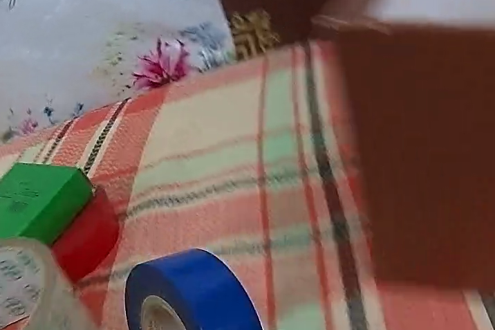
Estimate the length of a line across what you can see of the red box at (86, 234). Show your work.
Actual span ≈ 2.6 cm
Edges: (71, 222), (110, 253)
Span in the image = √((110 − 71)² + (253 − 222)²) = 50 px
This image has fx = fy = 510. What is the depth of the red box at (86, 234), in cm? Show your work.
Depth = focal length × actual span ÷ span in the image = 510 × 2.6 ÷ 50 = 26.5 cm
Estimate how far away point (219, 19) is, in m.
0.396
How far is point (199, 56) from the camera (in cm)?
41.5
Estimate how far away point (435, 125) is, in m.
0.123
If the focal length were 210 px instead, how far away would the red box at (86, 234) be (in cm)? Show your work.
Depth = focal length × actual span ÷ span in the image = 210 × 2.6 ÷ 50 = 10.9 cm
